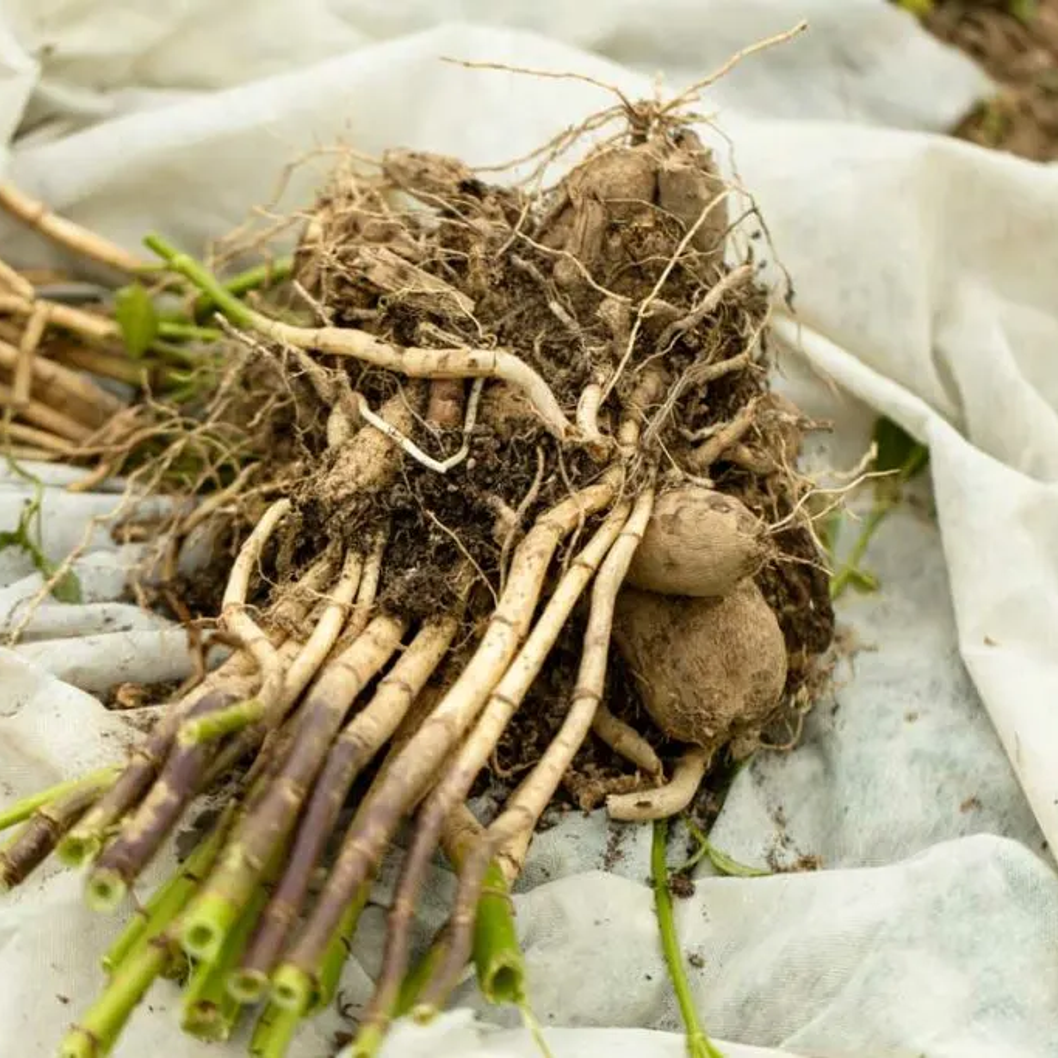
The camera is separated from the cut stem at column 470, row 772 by 0.653m.
